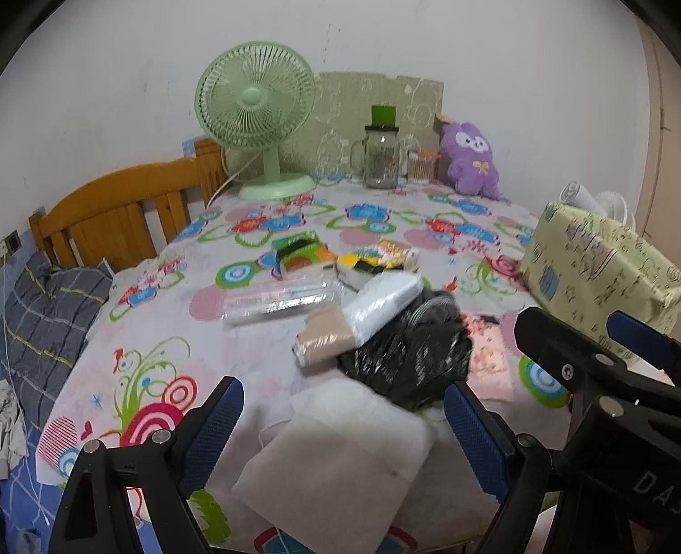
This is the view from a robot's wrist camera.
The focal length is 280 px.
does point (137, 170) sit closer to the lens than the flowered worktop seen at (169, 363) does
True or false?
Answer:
false
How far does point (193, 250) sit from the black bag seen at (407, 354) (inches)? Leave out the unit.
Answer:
12.9
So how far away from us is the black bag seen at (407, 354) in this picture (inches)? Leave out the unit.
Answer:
5.6
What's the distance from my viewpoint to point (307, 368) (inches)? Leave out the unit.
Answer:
7.1
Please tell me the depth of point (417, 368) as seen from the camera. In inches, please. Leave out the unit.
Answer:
5.3
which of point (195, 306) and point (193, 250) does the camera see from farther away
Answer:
point (193, 250)
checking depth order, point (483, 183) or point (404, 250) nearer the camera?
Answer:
point (404, 250)
